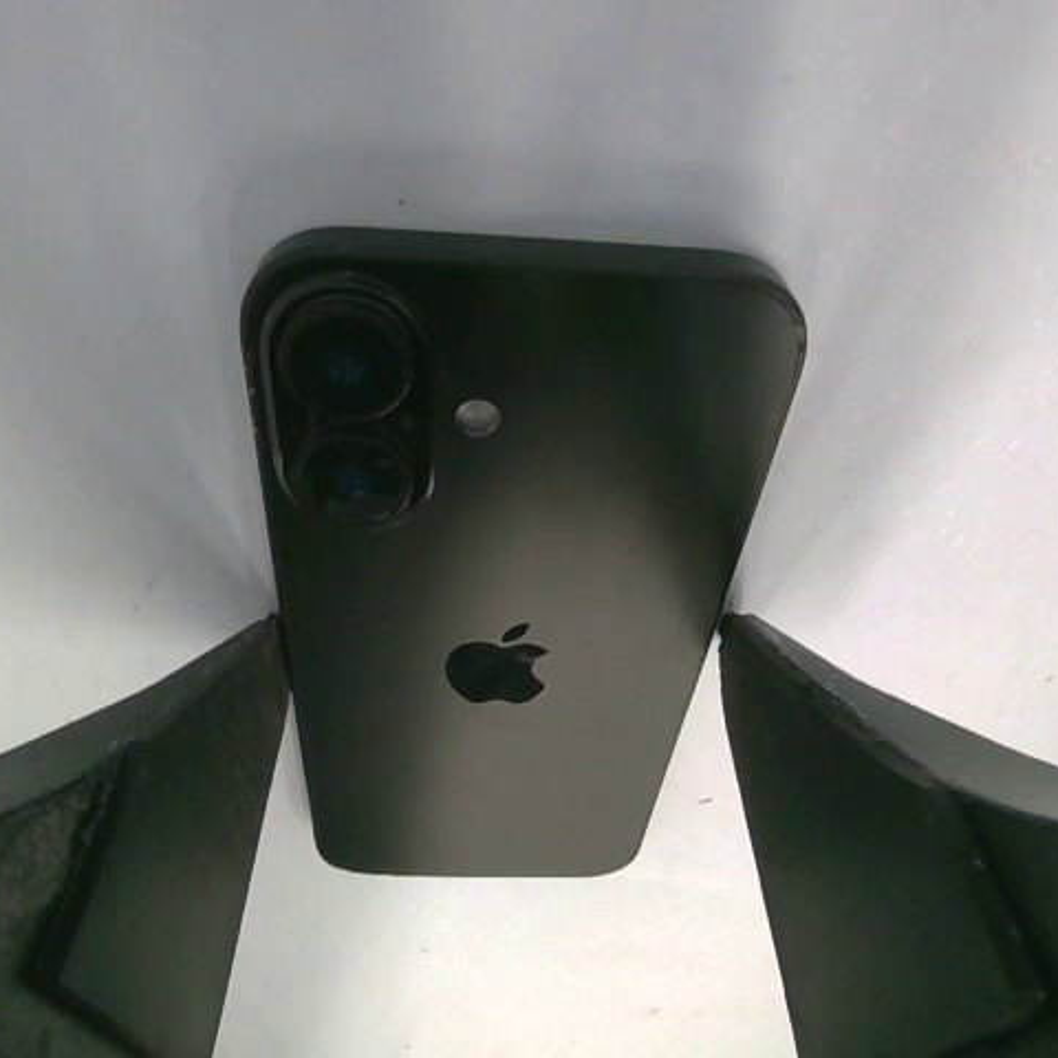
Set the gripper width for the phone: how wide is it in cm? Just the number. 7.1
